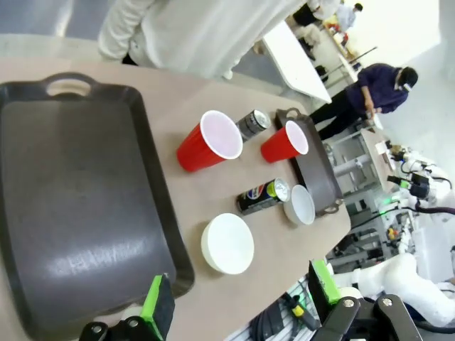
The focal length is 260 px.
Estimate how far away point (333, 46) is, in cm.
349.6
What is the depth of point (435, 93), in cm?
272.5
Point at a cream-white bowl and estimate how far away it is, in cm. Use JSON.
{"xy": [227, 244], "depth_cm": 45.7}
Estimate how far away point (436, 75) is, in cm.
264.5
